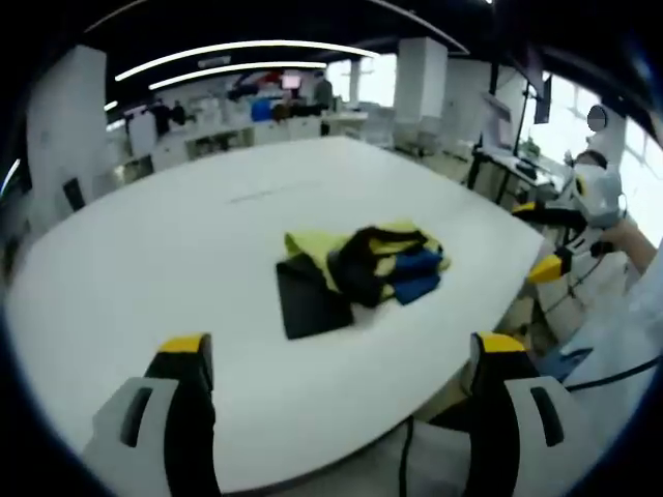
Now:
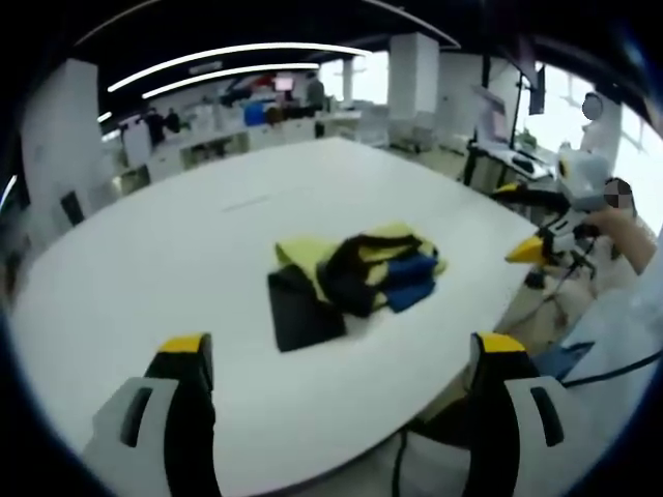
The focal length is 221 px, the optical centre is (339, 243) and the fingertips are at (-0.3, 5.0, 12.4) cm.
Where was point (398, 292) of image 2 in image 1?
[404, 285]
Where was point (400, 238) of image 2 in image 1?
[408, 233]
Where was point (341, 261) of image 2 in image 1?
[352, 251]
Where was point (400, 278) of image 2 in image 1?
[407, 271]
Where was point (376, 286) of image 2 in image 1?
[384, 277]
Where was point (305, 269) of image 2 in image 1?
[315, 258]
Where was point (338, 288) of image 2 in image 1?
[347, 277]
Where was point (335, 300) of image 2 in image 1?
[344, 290]
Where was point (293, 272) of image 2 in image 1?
[303, 262]
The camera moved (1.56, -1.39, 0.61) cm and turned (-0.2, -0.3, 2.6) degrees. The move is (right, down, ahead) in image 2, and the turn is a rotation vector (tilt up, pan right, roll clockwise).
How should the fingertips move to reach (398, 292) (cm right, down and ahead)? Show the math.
Match in image 1: (404, 285)
Lens distortion: small
With the camera's turn undone = (404, 285) rotated by (0.2, 0.3, -2.6) degrees = (407, 281)
Disparity in y = 281 − 292 = -11 px
Pixels from centre = 281 − 243 = 38 px
Depth = (focal length × move down − pixels from centre × move ahead) ÷ disparity = (221 × (-1.39) − 38 × 0.61) ÷ (-11) = (-307.19 − 23.18) ÷ (-11) = -330.37 ÷ (-11) = 30.0 cm
Right of the camera ≈ 8.3 cm
Down from the camera ≈ 7.0 cm
Offset = (right, down, depth) − fingertips = (8.3, 7.0, 30.0) − (-0.3, 5.0, 12.4) = (8.6, 2.0, 17.6) cm
Would the fingertips close on that exact spot? no
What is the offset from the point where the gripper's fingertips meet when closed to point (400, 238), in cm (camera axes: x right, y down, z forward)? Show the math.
Match in image 1: (408, 233)
Lens distortion: small
With the camera's turn undone = (408, 233) rotated by (0.2, 0.3, -2.6) degrees = (409, 229)
Disparity in x = 409 − 400 = 9 px, too small to triangulate
Estimated depth ≈ 34.2 cm
Right of the camera ≈ 9.7 cm
Down from the camera ≈ -0.8 cm
Offset = (right, down, depth) − fingertips = (9.7, -0.8, 34.2) − (-0.3, 5.0, 12.4) = (10.0, -5.8, 21.8) cm
Would the fingertips close on that exact spot? no
